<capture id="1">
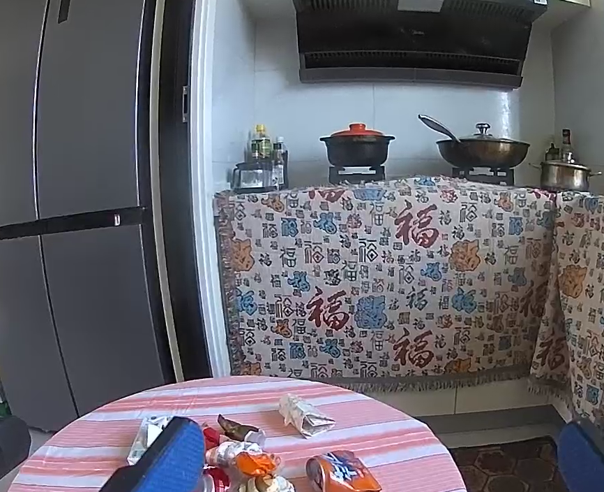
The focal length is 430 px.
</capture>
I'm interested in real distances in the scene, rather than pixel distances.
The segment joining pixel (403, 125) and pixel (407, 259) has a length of 2.7 feet.
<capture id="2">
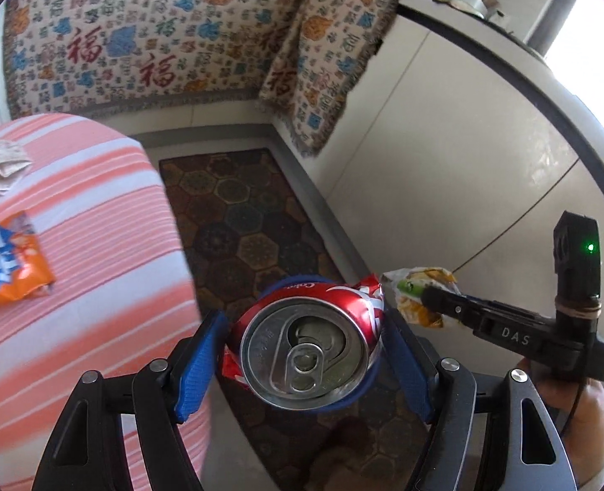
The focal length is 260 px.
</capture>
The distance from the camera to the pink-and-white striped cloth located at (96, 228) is 0.6 feet.
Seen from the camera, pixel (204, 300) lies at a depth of 2.1 feet.
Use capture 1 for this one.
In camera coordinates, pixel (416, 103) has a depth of 5.7 feet.
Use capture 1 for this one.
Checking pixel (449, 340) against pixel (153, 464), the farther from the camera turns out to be pixel (449, 340).
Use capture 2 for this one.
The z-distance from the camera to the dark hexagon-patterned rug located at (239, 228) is 2.7 feet.
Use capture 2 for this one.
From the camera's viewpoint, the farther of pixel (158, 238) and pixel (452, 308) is pixel (158, 238).
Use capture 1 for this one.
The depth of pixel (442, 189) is 3.8 feet.
